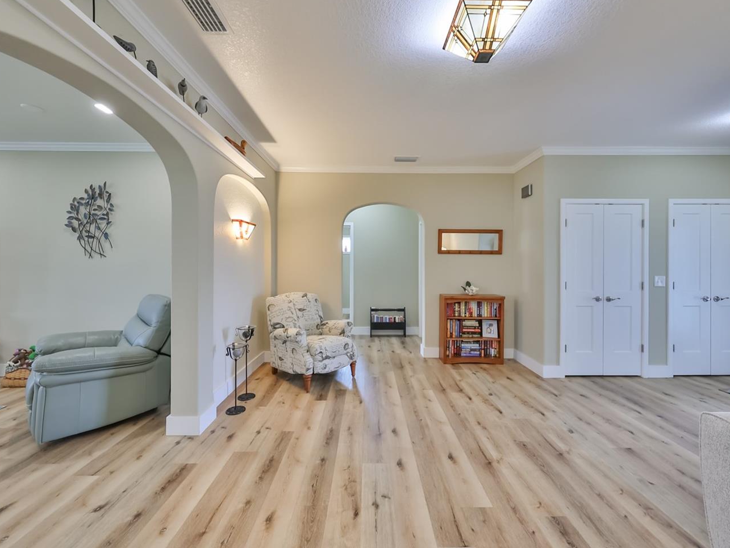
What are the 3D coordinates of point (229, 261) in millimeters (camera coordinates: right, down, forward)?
(-1347, -126, 3293)

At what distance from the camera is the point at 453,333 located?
451 cm

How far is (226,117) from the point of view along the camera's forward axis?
3.07m

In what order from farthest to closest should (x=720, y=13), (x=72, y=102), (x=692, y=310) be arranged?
(x=692, y=310) > (x=72, y=102) > (x=720, y=13)

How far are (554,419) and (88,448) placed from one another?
11.9ft

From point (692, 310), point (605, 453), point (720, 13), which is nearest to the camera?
point (720, 13)

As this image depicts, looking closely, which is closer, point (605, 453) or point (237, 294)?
point (605, 453)

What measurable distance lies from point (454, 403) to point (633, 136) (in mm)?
3467

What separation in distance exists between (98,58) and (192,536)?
235 centimetres

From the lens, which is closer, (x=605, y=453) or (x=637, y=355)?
(x=605, y=453)

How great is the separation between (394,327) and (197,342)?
420cm

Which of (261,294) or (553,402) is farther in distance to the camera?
(261,294)

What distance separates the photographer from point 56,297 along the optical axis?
3938 millimetres

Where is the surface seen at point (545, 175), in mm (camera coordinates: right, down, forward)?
(2202, -1194, 3865)

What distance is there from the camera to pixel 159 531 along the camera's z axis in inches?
65.2

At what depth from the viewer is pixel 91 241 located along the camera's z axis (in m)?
3.94

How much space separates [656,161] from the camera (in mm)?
3802

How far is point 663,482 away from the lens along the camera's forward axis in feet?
6.40

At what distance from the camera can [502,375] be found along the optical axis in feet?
13.0

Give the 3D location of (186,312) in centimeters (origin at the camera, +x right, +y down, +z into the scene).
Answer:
(-138, 30, 257)

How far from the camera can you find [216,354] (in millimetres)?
3039

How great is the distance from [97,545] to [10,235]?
4.08m

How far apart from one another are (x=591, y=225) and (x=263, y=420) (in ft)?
13.7
